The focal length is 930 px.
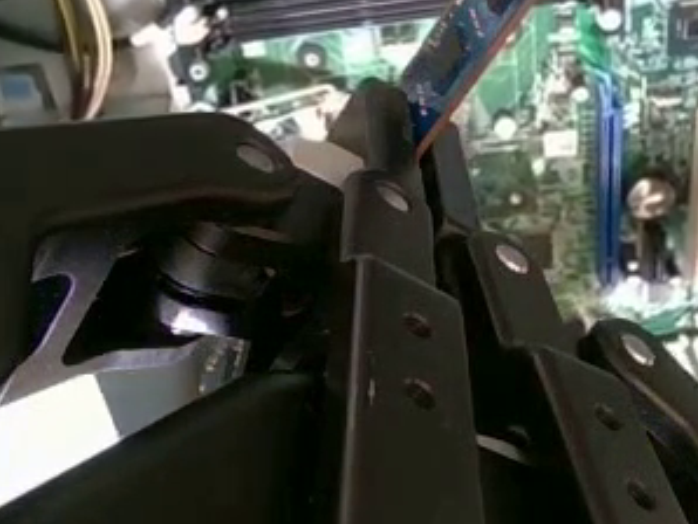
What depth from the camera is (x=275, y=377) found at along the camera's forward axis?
0.292ft

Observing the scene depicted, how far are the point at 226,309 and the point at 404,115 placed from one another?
0.178ft

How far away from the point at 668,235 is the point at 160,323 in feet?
1.09

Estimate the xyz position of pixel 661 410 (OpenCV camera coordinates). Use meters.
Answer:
(0.036, 0.017, 0.109)

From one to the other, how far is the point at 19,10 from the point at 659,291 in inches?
11.67

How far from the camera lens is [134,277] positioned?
107 millimetres

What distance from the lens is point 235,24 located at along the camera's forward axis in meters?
0.33

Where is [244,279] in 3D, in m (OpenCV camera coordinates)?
(-0.012, 0.002, 0.109)

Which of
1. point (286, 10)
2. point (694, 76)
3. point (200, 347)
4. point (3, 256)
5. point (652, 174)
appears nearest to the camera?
point (3, 256)

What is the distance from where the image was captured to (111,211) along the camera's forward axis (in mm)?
91

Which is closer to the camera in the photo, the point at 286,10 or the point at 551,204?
the point at 286,10

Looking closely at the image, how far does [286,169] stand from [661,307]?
0.35m

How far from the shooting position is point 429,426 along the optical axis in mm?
81

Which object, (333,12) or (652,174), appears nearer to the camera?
(333,12)

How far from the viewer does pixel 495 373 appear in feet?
0.34

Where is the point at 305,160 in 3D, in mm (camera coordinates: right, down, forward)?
(-6, -15, 132)

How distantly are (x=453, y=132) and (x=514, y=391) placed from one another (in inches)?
2.52

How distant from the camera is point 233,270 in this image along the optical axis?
108mm

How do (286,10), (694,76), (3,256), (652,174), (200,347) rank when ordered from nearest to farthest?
(3,256) → (200,347) → (286,10) → (694,76) → (652,174)

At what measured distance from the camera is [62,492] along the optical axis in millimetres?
68

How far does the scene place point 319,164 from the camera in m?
0.13
